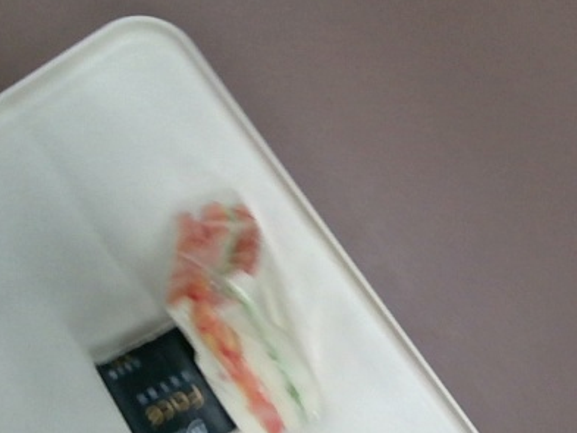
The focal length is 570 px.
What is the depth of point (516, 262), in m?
0.390
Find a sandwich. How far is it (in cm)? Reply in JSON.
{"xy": [232, 329], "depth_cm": 33.7}
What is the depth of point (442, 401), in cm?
37.7
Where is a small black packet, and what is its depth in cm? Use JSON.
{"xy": [166, 408], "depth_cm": 32.4}
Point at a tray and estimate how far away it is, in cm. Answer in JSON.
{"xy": [19, 226], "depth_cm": 33.4}
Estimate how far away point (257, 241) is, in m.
0.353
